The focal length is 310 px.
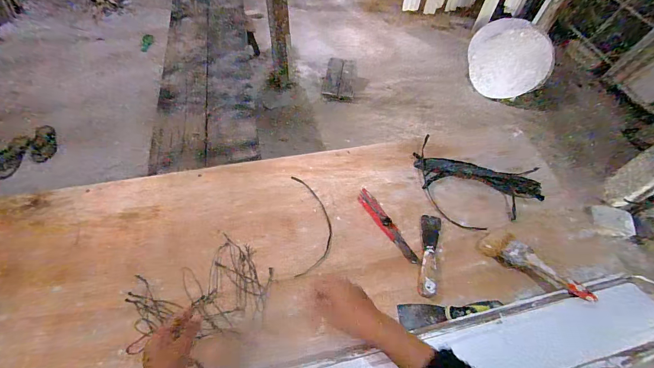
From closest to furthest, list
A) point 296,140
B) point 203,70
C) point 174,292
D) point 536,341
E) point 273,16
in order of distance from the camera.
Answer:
1. point 536,341
2. point 174,292
3. point 203,70
4. point 273,16
5. point 296,140

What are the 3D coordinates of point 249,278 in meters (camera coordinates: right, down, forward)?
(-0.147, 0.180, 0.601)

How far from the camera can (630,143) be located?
4.867 feet

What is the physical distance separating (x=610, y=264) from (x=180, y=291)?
0.84m

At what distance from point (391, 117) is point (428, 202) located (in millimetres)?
1266

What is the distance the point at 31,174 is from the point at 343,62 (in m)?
1.82

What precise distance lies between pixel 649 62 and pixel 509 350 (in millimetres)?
2353

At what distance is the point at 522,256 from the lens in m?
0.62

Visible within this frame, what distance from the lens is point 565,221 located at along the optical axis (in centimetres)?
67.8

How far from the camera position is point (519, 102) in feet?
6.63

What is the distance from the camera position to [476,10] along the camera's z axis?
7.515 feet

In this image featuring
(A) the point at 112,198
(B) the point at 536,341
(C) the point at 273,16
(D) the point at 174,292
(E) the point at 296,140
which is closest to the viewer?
(B) the point at 536,341

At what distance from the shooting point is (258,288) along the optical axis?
59.4 cm

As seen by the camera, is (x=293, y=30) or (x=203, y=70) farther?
(x=293, y=30)

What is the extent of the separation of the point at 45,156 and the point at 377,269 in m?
1.96

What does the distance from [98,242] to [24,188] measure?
1.48 meters

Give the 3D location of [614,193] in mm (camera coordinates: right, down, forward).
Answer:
(1440, 49, 1542)

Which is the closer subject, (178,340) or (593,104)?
(178,340)

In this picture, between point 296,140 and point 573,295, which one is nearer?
point 573,295

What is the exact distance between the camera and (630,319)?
20.28 inches

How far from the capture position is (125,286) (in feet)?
1.90

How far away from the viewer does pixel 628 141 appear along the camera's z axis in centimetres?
149.5

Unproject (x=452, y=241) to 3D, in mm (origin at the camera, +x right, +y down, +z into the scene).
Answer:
(262, 120, 650)
